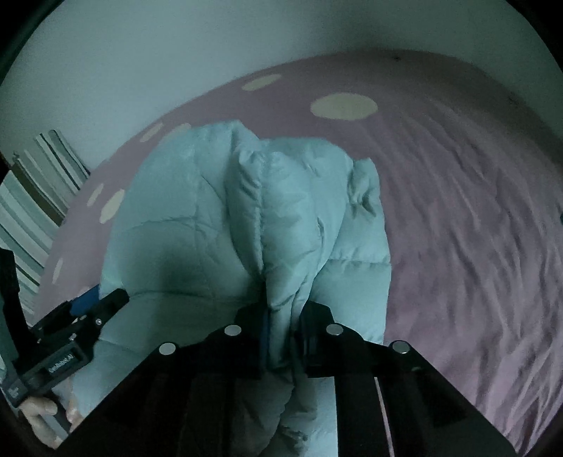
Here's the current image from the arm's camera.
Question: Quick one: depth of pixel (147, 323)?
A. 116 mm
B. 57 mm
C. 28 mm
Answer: A.

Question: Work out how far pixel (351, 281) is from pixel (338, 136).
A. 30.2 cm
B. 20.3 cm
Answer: B.

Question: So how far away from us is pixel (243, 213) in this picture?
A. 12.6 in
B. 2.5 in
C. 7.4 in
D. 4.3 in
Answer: D.

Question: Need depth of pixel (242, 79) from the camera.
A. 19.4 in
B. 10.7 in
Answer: A.

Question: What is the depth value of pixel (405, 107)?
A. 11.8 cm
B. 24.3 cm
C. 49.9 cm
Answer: B.

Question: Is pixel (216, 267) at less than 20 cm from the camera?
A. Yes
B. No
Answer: A.

